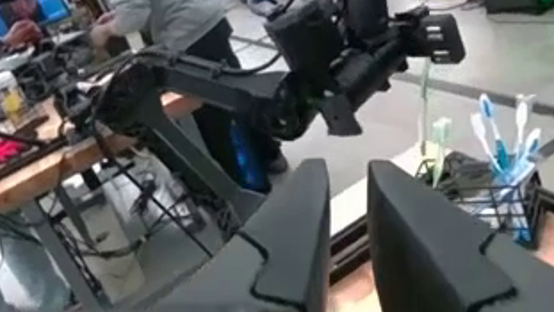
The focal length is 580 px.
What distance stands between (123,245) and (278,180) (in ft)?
2.678

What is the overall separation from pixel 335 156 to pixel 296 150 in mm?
293

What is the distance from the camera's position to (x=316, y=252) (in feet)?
0.239

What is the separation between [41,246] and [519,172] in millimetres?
1848

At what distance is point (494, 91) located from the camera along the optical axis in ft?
9.515

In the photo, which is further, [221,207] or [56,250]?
[56,250]

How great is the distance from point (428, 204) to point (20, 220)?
6.992 ft

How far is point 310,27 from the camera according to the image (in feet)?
1.894

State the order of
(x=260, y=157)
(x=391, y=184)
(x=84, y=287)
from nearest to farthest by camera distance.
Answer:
(x=391, y=184), (x=84, y=287), (x=260, y=157)

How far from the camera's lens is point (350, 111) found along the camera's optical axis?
23.94 inches

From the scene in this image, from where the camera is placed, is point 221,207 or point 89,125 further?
point 89,125

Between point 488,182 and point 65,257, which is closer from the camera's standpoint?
point 488,182

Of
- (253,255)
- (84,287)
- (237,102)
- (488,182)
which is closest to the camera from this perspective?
(253,255)

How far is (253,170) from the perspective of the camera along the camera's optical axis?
2782 millimetres

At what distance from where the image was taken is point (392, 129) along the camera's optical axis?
2976 mm

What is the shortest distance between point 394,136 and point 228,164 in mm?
849

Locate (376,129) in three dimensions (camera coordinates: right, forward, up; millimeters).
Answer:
(528, 3048, 145)

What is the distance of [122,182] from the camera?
124.04 inches

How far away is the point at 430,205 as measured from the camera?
0.085 meters

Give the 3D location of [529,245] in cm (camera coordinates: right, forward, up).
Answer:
(33.1, 76.2, -11.5)

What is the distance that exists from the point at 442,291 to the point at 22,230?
2175mm

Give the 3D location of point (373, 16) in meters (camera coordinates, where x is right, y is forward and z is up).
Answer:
(0.108, 0.631, 0.155)

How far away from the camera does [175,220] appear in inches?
100.30
